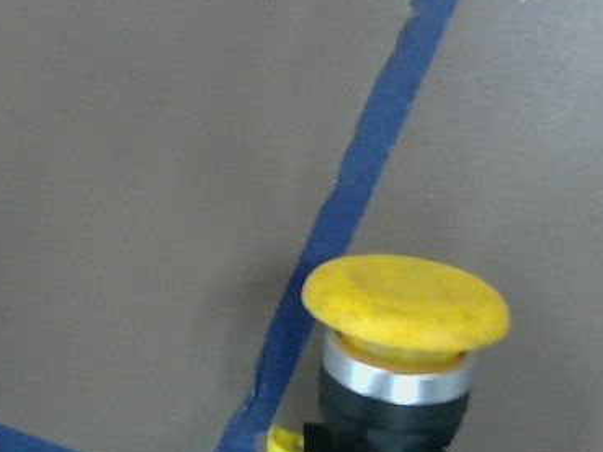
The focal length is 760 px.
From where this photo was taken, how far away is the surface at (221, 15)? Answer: Roughly 17.2 centimeters.
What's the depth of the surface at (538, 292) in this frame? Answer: Roughly 18.3 centimeters.
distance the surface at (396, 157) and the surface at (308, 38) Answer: Roughly 3.4 centimeters.
